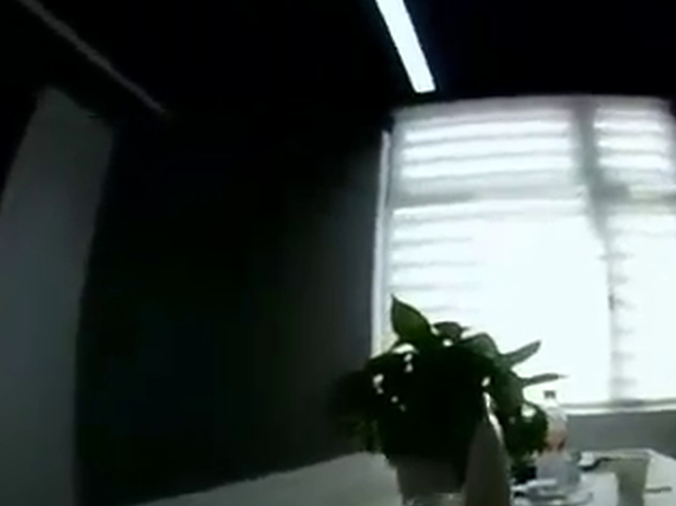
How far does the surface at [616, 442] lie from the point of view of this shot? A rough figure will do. 169 cm
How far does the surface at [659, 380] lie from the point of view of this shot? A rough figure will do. 173 cm
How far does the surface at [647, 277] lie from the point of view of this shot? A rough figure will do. 193 cm
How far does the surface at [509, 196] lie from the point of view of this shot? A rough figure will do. 238 cm
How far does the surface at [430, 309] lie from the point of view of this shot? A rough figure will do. 233 cm
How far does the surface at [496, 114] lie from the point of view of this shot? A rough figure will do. 259 cm
